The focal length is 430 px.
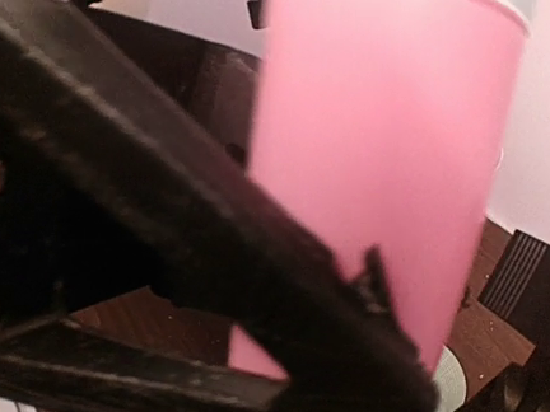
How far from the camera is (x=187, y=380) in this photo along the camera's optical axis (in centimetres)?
4.4

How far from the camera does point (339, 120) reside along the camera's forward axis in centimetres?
4.3

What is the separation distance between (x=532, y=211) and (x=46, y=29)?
0.748 metres

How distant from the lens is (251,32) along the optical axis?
0.768 m

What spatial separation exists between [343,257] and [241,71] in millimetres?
62

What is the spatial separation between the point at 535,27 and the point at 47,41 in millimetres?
718

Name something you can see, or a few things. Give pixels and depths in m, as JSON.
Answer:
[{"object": "pink microphone", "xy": [387, 130], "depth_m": 0.042}, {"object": "pink shaft", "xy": [381, 195], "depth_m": 0.043}]

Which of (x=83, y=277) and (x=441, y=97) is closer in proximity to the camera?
(x=441, y=97)

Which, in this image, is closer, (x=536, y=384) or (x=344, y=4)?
(x=344, y=4)

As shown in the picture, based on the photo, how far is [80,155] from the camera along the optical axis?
0.129 ft

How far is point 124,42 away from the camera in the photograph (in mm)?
79

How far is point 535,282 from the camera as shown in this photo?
3.94 inches

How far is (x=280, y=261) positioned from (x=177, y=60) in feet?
0.233

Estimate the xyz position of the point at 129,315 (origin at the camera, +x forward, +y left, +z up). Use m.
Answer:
(0.434, 0.157, -0.116)

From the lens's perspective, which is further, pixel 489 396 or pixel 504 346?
pixel 504 346

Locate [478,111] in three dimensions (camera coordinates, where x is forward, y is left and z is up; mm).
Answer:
(43, -22, 11)

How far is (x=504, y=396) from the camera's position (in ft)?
0.314

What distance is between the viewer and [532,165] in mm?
618
